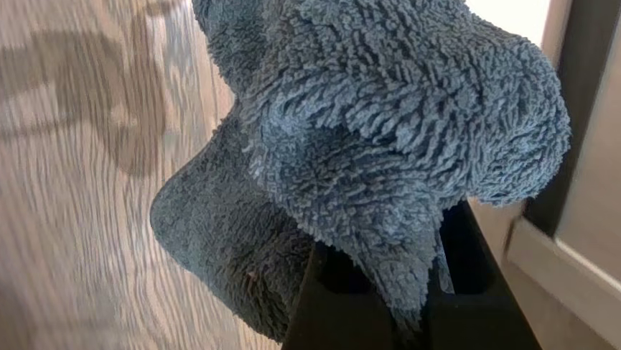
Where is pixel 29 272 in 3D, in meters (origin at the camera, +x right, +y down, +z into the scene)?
(-0.210, 0.073, 0.366)

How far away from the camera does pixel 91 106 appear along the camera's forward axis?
0.329 metres

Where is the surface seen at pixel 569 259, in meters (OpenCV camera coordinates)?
(0.299, 0.098, 0.509)

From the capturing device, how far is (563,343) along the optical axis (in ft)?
2.330

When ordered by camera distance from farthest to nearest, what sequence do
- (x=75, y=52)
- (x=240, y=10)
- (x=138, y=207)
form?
(x=138, y=207) > (x=75, y=52) > (x=240, y=10)

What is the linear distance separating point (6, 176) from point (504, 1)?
443 mm

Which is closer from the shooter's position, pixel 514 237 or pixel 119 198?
pixel 119 198

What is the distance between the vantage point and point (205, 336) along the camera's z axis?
47.6 cm

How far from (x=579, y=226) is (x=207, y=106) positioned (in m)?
0.424

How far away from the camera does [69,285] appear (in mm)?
385

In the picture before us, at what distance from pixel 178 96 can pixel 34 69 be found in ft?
0.292

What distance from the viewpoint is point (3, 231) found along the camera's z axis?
0.344m

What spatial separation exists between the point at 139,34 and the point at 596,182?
46.0cm

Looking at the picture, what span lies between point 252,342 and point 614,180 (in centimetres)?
42.1

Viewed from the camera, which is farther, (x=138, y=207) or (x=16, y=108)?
(x=138, y=207)

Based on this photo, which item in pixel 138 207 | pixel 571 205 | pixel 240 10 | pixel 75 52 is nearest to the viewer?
pixel 240 10

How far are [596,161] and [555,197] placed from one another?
0.241 ft

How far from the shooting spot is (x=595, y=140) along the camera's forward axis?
0.460 m

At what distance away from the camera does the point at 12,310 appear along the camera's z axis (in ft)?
1.231

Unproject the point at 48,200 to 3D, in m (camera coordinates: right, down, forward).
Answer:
(-0.186, 0.018, 0.346)

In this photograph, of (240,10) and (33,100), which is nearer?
(240,10)

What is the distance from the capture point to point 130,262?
0.399m

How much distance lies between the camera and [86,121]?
1.089 ft
